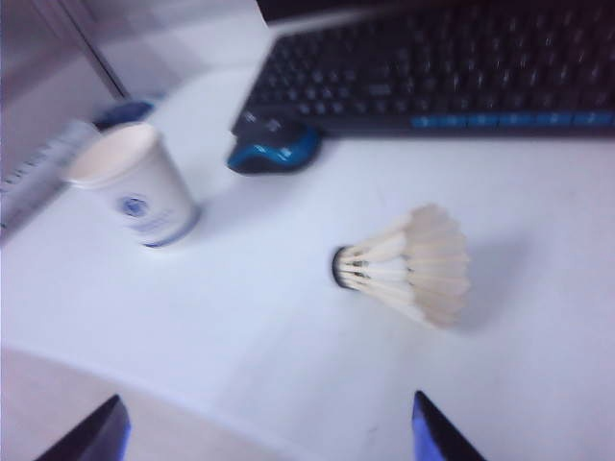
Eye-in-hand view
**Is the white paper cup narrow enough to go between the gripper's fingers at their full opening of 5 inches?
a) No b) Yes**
b

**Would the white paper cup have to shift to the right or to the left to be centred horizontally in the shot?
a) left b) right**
b

